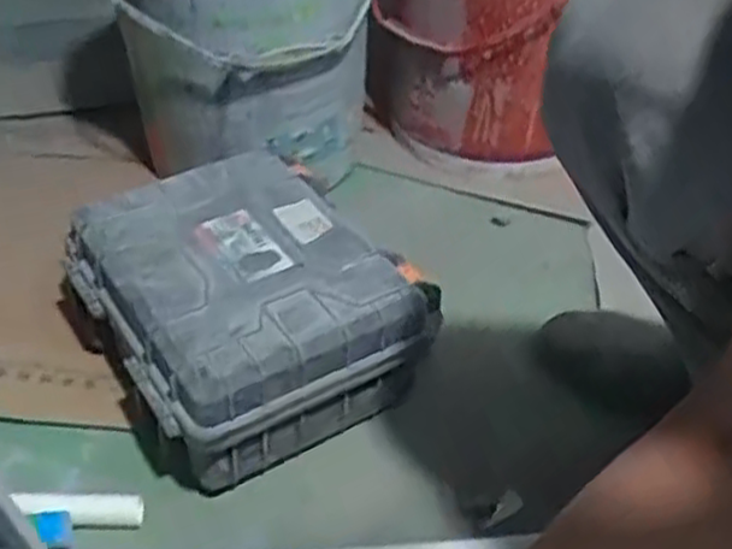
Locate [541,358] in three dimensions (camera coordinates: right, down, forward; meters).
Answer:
(0.164, 0.079, 0.804)

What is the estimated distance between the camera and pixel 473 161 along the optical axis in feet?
3.55

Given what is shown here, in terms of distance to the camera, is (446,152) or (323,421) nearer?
(323,421)

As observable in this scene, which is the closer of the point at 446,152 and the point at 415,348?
the point at 415,348

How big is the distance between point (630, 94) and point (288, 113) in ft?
2.03

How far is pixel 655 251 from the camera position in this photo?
42.9 centimetres

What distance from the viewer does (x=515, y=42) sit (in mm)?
975

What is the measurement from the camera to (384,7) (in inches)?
44.80

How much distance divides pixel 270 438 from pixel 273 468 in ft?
0.15

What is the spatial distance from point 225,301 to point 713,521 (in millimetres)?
408

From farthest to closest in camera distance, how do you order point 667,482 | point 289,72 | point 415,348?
point 289,72
point 415,348
point 667,482

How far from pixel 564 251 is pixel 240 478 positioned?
1.617 feet

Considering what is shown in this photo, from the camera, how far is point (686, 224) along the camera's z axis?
41.6cm

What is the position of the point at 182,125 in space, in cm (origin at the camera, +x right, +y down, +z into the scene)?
(-22.5, -18.2, 102.4)

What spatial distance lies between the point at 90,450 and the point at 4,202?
1.930 feet

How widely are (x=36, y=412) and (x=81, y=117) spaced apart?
0.63 metres

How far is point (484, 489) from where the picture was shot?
78.1 centimetres

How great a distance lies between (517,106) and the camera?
103.2 centimetres

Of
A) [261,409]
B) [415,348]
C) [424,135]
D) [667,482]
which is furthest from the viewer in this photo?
[424,135]

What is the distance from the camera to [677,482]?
439 mm

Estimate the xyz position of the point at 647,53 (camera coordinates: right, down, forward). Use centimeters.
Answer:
(12.3, -9.7, 37.8)

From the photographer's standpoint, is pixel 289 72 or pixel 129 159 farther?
pixel 129 159

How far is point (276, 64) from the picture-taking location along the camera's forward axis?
900 mm
